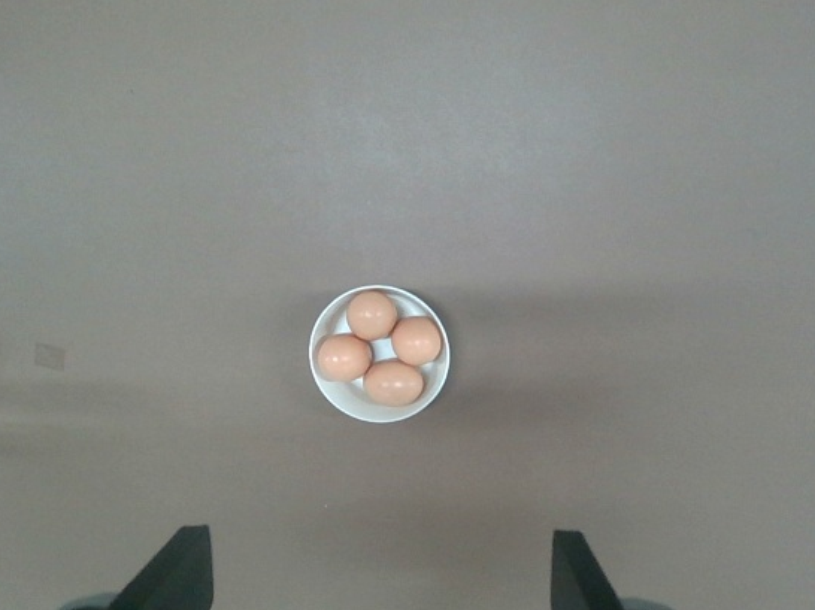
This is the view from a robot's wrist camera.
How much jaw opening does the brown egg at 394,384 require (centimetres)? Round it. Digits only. 5
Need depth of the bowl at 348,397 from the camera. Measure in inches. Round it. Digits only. 20
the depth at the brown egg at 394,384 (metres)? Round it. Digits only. 0.49
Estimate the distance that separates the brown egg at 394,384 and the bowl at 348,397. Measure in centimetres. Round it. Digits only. 5
